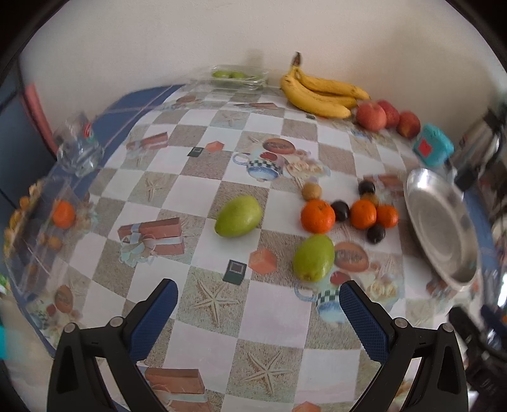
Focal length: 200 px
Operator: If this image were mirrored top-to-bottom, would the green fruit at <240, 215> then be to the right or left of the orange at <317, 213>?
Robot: left
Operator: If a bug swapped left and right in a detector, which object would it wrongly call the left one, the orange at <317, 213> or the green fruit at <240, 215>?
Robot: the orange
